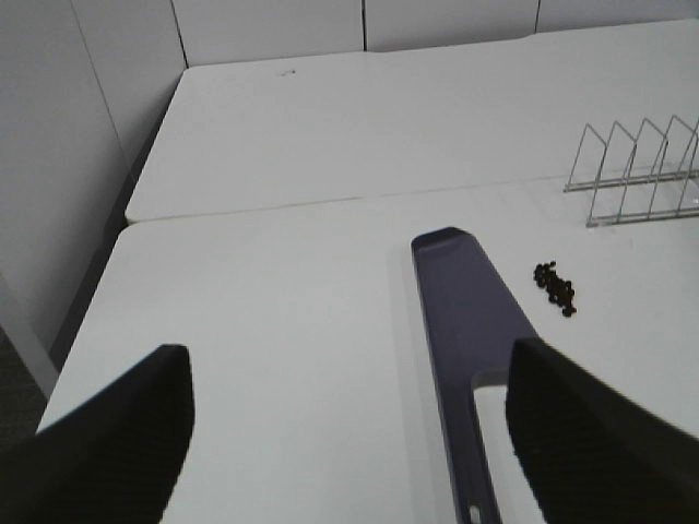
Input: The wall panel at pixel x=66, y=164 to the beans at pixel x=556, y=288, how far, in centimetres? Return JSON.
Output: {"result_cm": 55.7}
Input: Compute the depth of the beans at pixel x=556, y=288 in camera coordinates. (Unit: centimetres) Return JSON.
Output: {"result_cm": 53.8}
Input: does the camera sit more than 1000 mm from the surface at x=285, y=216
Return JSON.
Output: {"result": false}
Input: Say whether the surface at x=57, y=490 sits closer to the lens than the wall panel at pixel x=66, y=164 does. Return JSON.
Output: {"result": true}
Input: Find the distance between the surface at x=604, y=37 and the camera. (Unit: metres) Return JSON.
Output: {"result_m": 1.000}
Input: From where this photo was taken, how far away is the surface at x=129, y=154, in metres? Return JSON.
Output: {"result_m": 0.794}
